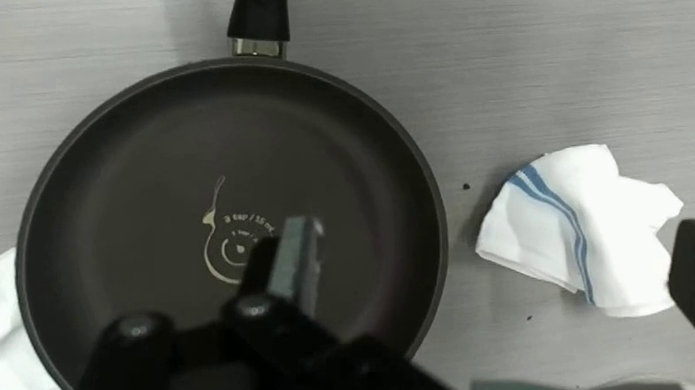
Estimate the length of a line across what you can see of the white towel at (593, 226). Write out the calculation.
Actual size: about 11.4 cm
Edges: (565, 289), (618, 173)
Apparent size = sqrt((618 - 565)^2 + (289 - 173)^2) = 128 px
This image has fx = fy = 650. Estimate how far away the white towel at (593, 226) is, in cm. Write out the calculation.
Depth = focal length * actual size / apparent size = 650 * 11.4 / 128 = 57.9 cm
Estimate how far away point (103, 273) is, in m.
0.516
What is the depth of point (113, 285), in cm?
51.9
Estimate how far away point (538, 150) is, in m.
0.577
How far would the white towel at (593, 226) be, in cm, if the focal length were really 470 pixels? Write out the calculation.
Depth = focal length * actual size / apparent size = 470 * 11.4 / 128 = 41.9 cm
